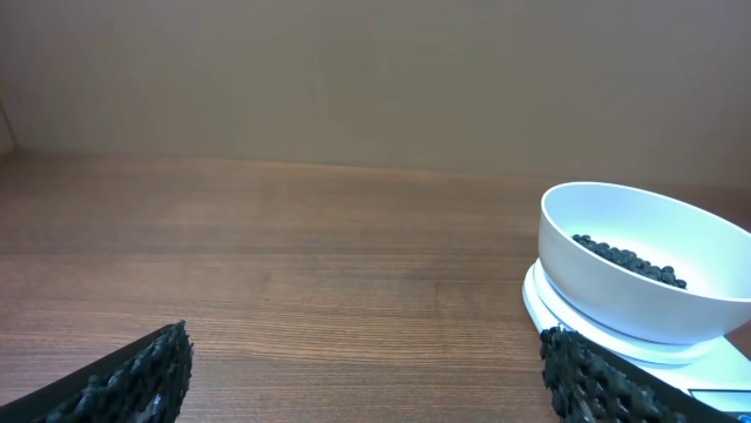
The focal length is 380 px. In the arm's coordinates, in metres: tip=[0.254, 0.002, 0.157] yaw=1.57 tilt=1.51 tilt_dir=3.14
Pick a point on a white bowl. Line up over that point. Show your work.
White bowl: pixel (648, 223)
Spot straight below the gripper: below the picture
Error right in the picture ≈ 0.270 m
Error up in the picture ≈ 0.248 m
Picture right, in the arm's axes = (cos(yaw), sin(yaw)) = (cos(1.57), sin(1.57)) = (0.001, 1.000)
Picture up, in the arm's axes = (-sin(yaw), cos(yaw)) = (-1.000, 0.001)
Move = error right × picture right + error up × picture up = 0.270 × (0.001, 1.000) + 0.248 × (-1.000, 0.001) = (-0.248, 0.270) m
New position = tip + move = (0.254, 0.002) + (-0.248, 0.270) = (0.006, 0.272) m
Distance to move = √((-0.248)² + 0.270²) = 0.367 m
Lined up to begin with (within 0.02 m)? 0.367 ≥ 0.02, so no
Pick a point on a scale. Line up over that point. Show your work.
Scale: pixel (705, 369)
Spot straight below the gripper: below the picture
Error right in the picture ≈ 0.257 m
Error up in the picture ≈ 0.123 m
Picture right, in the arm's axes = (cos(yaw), sin(yaw)) = (cos(1.57), sin(1.57)) = (0.001, 1.000)
Picture up, in the arm's axes = (-sin(yaw), cos(yaw)) = (-1.000, 0.001)
Move = error right × picture right + error up × picture up = 0.257 × (0.001, 1.000) + 0.123 × (-1.000, 0.001) = (-0.123, 0.257) m
New position = tip + move = (0.254, 0.002) + (-0.123, 0.257) = (0.131, 0.259) m
Distance to move = √((-0.123)² + 0.257²) = 0.285 m
Lined up to begin with (within 0.02 m)? 0.285 ≥ 0.02, so no
